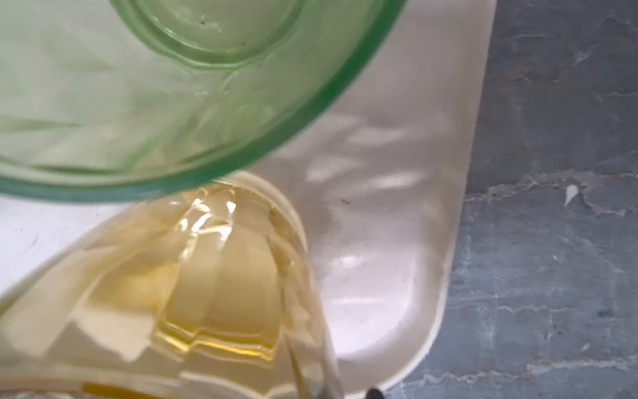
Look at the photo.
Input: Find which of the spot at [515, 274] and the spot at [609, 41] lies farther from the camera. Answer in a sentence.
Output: That's the spot at [515, 274].
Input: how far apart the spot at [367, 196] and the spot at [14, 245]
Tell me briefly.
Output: 11.7 cm or so.
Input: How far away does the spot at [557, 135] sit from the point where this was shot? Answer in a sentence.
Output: It's 15.2 cm away.
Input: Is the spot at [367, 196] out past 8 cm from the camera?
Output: Yep
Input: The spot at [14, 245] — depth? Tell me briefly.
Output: Estimated at 15.6 cm.
